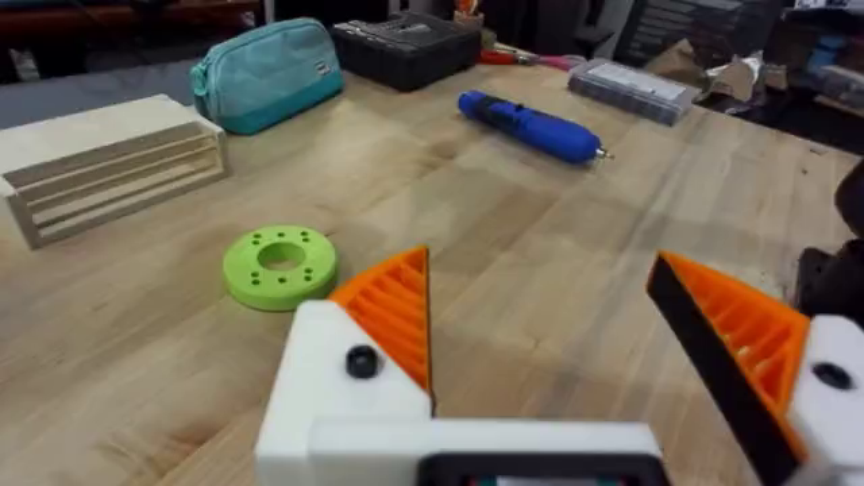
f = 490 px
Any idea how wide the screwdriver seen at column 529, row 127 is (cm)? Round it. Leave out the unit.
5
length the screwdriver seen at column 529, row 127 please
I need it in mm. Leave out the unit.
215
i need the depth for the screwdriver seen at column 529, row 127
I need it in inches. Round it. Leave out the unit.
25
